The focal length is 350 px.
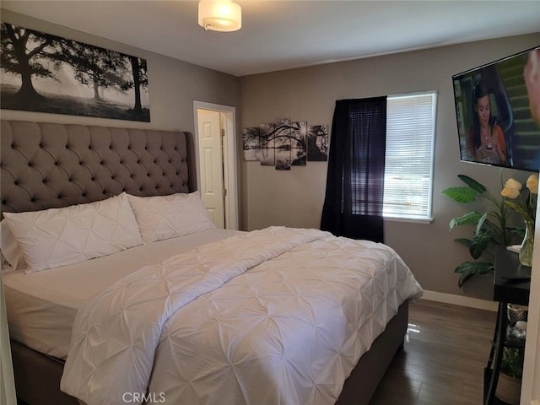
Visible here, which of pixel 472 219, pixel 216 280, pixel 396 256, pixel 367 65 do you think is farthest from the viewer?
pixel 367 65

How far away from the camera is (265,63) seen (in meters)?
3.73

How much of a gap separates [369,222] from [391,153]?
0.74m

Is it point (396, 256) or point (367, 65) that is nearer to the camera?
point (396, 256)

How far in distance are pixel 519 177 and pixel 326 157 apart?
5.80 ft

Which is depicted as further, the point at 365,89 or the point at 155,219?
the point at 365,89

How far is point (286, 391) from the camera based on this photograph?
118 cm

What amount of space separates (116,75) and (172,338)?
243cm

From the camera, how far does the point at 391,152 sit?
3559 millimetres

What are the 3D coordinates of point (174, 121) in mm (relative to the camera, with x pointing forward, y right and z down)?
(3492, -960, -808)

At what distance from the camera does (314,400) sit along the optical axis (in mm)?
1298

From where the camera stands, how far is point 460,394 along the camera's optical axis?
83.4 inches

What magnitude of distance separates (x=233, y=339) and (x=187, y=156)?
2.61m

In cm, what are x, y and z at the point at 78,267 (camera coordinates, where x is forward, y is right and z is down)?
(213, -117, 40)

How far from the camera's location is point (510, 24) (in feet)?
8.73

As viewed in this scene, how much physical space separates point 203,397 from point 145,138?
245 centimetres

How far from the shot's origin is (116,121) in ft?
9.78

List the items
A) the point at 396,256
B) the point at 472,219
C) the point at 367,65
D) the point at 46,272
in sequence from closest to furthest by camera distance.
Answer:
1. the point at 46,272
2. the point at 396,256
3. the point at 472,219
4. the point at 367,65

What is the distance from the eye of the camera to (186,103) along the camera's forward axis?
360 centimetres

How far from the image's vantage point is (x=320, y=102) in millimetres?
3834

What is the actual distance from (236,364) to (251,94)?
3.60 meters

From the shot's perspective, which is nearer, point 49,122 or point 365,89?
point 49,122

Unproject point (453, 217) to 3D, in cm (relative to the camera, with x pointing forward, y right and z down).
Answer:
(330, 174, 14)
